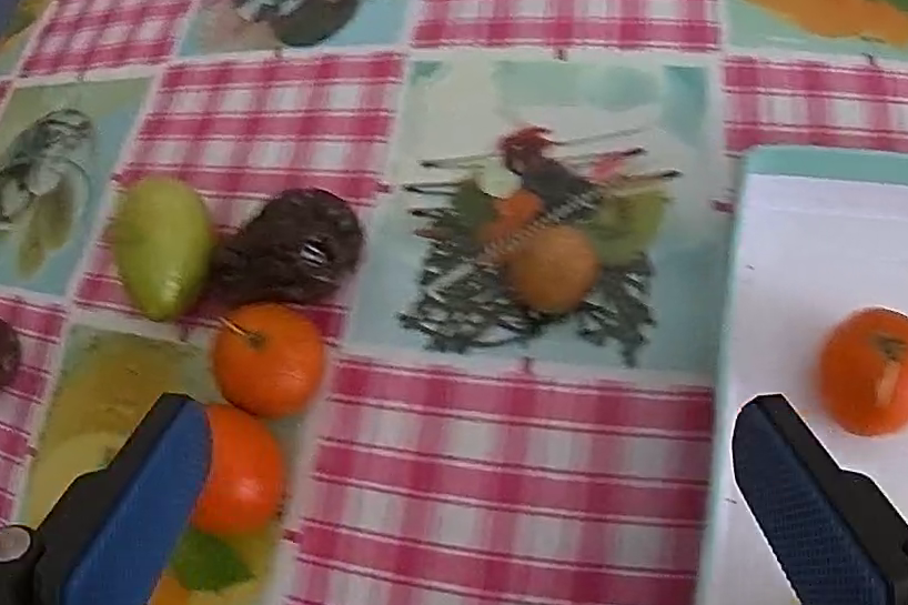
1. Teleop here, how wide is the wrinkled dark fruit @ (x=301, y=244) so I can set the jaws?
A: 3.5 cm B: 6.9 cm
A
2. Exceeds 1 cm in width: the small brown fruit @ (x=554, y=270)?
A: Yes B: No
A
